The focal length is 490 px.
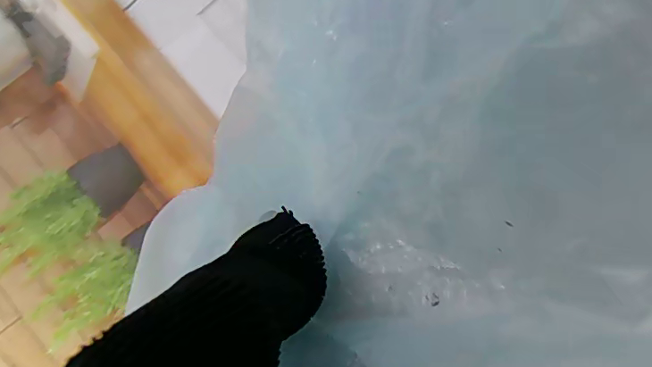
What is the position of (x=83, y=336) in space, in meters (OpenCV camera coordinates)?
(-0.189, 0.120, 0.384)

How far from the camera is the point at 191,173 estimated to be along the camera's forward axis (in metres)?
0.446

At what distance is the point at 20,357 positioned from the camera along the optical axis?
1.237 ft

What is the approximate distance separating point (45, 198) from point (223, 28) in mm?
213

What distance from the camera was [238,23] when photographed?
18.35 inches

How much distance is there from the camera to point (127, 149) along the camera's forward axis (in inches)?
17.84

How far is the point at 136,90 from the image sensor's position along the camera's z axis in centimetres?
46.8

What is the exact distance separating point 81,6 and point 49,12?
0.030 m

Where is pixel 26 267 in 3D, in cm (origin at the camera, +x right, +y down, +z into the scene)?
(-24.0, 6.9, 40.4)

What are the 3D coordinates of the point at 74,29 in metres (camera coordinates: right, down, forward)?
(-0.228, -0.138, 0.483)

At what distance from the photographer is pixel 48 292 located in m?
0.397

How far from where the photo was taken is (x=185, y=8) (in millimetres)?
475

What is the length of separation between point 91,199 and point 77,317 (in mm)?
101

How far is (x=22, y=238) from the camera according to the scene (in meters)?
0.415

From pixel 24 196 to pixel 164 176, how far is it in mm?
115

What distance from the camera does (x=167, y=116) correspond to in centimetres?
46.2
